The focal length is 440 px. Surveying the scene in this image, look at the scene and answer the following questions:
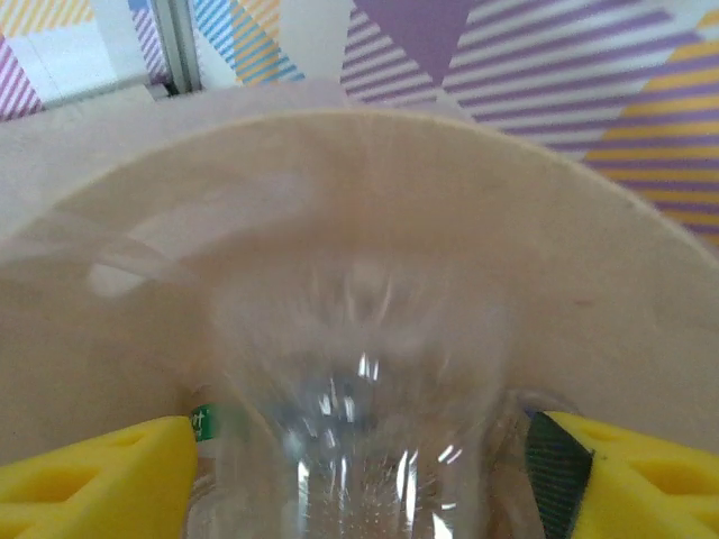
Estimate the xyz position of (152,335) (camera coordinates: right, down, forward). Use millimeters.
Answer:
(-82, 26, 178)

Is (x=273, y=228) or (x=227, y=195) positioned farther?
(x=273, y=228)

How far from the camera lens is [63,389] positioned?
0.14 m

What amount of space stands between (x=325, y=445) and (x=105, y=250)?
0.15 m

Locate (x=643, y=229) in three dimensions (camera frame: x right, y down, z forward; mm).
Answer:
(103, -15, 155)

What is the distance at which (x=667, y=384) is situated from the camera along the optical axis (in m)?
0.17

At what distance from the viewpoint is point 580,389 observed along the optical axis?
0.683 ft

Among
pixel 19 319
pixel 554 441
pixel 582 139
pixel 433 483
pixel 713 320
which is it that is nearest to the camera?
pixel 554 441

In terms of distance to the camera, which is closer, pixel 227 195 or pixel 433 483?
pixel 227 195

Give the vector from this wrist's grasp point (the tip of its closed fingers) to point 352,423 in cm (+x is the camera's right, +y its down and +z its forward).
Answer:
(-0.3, 4.8, 14.6)

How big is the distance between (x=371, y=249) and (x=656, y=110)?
0.412 ft

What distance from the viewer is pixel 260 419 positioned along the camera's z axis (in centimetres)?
23.5

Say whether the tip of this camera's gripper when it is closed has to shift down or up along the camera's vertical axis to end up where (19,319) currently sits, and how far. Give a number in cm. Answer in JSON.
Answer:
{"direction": "up", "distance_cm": 2.2}

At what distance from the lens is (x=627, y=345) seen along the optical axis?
183mm

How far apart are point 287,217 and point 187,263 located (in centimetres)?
4.2

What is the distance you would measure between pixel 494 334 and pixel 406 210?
8.9cm

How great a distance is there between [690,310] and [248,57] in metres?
0.43

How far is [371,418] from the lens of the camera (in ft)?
0.79

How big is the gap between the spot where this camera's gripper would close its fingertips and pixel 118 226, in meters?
0.10

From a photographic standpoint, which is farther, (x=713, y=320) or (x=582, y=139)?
(x=582, y=139)

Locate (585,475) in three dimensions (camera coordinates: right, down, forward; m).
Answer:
(0.038, 0.034, 0.072)

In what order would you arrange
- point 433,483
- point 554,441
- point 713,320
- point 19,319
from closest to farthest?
point 554,441 < point 19,319 < point 713,320 < point 433,483

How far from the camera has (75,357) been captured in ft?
0.47

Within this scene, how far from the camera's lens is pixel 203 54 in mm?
531

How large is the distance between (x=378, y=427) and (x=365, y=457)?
17 mm

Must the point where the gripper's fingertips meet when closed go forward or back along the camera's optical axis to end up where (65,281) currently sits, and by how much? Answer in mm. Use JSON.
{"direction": "forward", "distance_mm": 35}

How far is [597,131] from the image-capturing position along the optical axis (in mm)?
188
